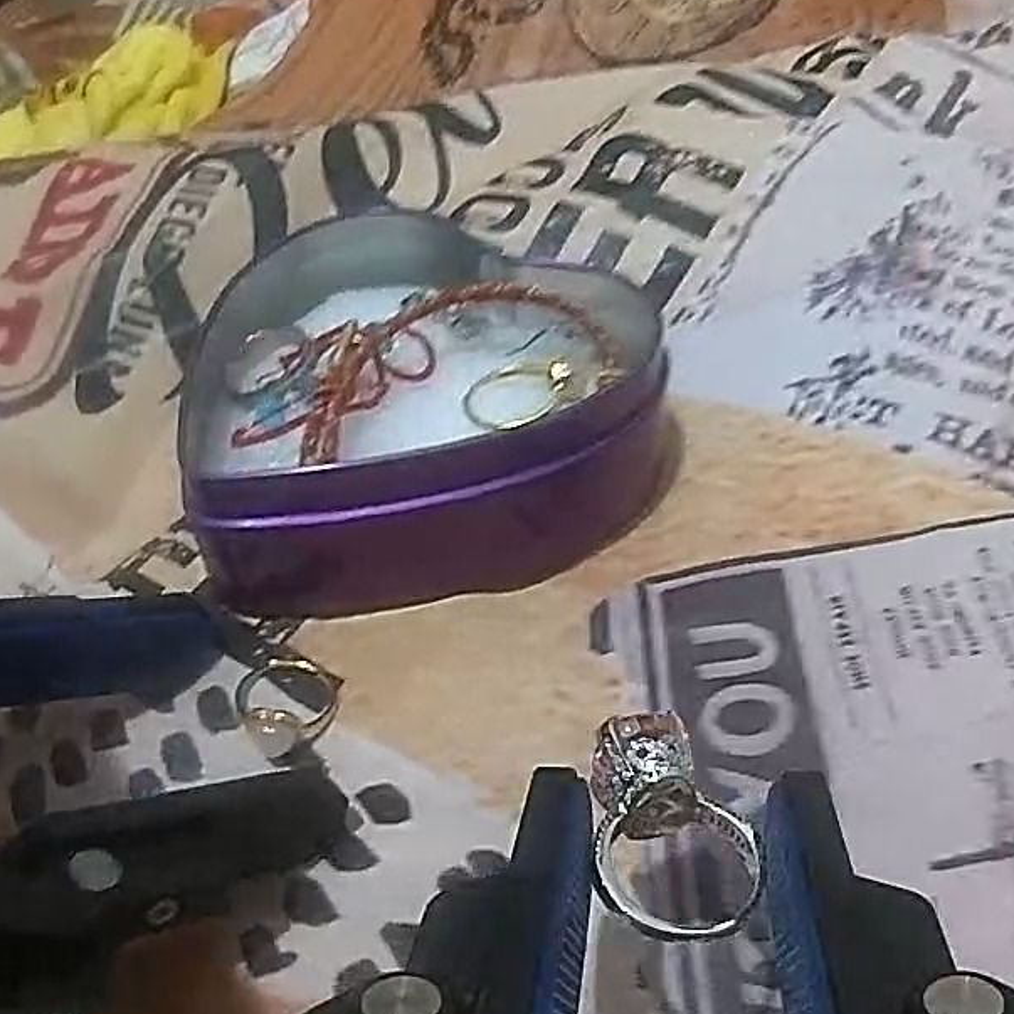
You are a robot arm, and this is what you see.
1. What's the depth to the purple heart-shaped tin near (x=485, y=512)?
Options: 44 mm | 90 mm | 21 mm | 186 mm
186 mm
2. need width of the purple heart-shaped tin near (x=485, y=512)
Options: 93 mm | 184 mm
93 mm
